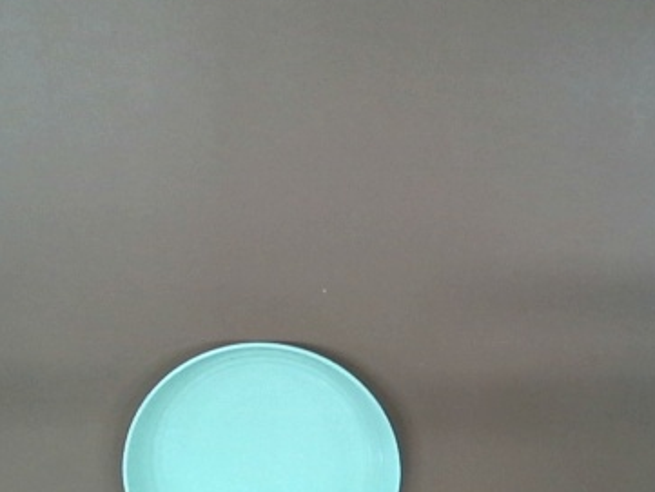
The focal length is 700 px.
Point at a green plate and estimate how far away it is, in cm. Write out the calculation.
Pixel: (260, 469)
Edges: (122, 471), (400, 471)
Span in pixels = 400 - 122 = 278 px
True span ~ 19.9 cm
Distance = focal length * true span / span in pixels = 700 * 19.9 / 278 = 50.1 cm
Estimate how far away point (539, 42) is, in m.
0.469
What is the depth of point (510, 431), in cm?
52.4
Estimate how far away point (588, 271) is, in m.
0.501
